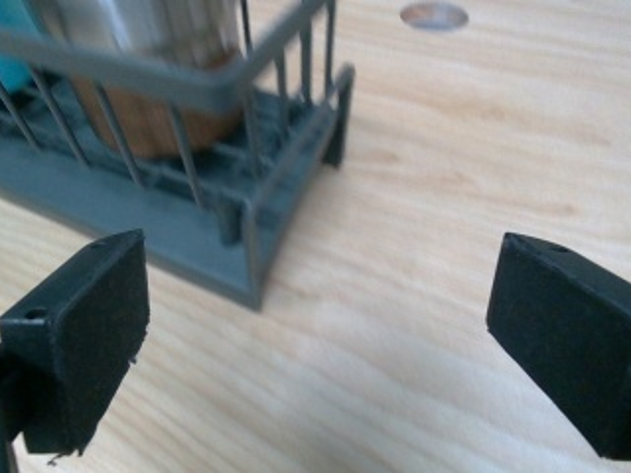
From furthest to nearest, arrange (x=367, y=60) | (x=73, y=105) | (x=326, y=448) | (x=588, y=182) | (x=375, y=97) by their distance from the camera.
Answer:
(x=367, y=60)
(x=375, y=97)
(x=588, y=182)
(x=73, y=105)
(x=326, y=448)

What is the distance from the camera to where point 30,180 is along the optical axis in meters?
0.194

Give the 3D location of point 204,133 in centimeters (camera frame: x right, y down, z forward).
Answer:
(-4.2, -3.9, 15.6)

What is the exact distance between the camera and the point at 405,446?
0.476ft

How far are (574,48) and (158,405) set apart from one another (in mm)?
332

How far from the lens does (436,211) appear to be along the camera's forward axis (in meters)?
0.209

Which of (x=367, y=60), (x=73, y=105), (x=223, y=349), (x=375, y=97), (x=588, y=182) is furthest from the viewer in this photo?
(x=367, y=60)

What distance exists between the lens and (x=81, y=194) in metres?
0.188

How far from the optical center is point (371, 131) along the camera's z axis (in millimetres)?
246

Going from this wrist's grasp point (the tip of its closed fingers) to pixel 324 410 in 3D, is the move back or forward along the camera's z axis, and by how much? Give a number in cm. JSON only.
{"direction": "forward", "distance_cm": 3.9}

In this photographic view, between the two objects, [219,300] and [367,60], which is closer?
[219,300]

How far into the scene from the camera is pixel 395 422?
15.0 centimetres

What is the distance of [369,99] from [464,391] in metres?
0.177

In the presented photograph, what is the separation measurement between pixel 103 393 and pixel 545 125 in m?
0.259

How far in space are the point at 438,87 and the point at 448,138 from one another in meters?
0.050

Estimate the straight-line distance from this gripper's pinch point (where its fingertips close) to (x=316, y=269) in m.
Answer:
0.075

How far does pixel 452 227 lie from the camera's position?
20.3cm

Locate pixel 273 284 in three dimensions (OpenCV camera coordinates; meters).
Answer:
(-0.018, 0.021, 0.182)

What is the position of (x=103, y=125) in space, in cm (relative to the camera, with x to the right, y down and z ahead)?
(-8.1, -4.2, 15.6)

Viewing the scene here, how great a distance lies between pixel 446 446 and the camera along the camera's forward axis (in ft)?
0.478

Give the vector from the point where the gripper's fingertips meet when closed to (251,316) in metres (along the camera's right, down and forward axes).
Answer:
(-0.024, 0.026, 0.060)

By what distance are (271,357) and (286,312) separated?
0.79 inches

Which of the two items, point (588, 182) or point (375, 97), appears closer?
point (588, 182)

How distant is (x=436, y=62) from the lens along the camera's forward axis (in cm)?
29.1

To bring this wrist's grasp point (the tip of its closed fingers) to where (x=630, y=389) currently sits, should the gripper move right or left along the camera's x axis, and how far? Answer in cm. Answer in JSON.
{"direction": "right", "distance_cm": 4.6}

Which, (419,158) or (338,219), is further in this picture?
(419,158)

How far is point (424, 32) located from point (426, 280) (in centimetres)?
21.4
